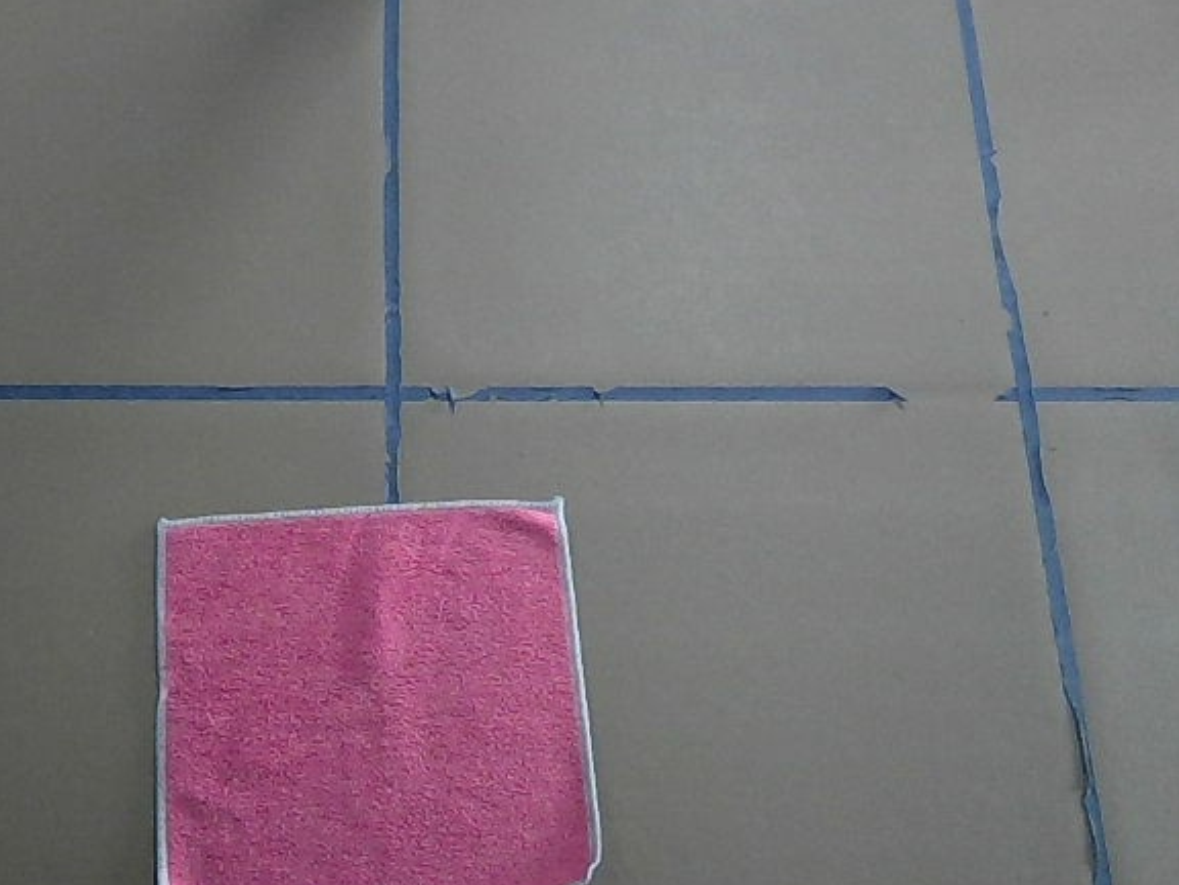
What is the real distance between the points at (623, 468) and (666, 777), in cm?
19.2
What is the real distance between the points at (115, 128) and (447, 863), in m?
0.540
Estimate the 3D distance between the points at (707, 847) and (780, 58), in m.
0.547
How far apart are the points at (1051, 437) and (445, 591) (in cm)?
39.2
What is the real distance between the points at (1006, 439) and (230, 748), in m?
0.512
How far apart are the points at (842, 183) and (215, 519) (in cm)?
47.1
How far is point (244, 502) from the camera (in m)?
0.869
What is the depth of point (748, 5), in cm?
101.0
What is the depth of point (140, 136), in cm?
96.8
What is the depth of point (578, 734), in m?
0.819
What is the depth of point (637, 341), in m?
0.911
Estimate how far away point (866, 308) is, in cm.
92.5
